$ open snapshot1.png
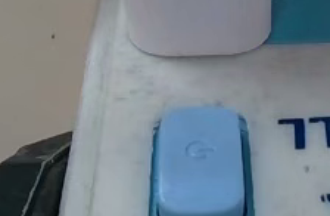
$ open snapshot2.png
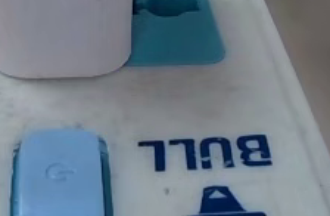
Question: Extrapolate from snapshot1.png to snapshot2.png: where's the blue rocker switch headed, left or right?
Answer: left

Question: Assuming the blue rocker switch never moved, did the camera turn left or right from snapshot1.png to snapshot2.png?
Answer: right

